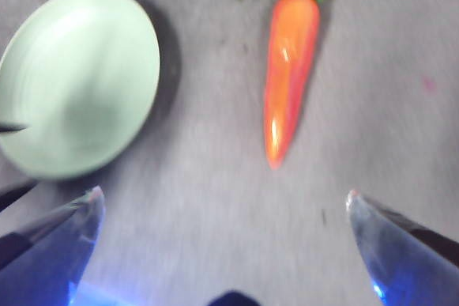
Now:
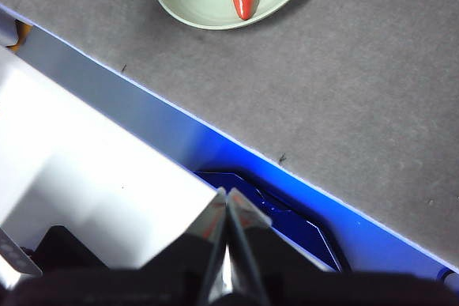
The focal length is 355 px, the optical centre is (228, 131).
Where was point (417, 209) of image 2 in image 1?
out of view
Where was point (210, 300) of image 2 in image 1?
on the gripper
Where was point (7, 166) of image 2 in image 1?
out of view
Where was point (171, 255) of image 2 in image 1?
on the gripper
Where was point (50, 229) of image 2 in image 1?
out of view
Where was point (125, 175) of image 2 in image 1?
out of view
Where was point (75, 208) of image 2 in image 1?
out of view
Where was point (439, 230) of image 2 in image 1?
out of view
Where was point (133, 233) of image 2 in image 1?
out of view
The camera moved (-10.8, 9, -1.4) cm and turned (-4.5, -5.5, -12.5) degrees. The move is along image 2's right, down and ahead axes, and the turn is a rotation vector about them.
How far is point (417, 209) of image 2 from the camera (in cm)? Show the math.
Match in image 1: out of view, so can't triangulate
Depth by eye ~ 29.3 cm
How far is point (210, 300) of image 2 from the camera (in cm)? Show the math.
Match in image 1: it moves with the camera, so can't triangulate
Depth by eye ~ 8.9 cm
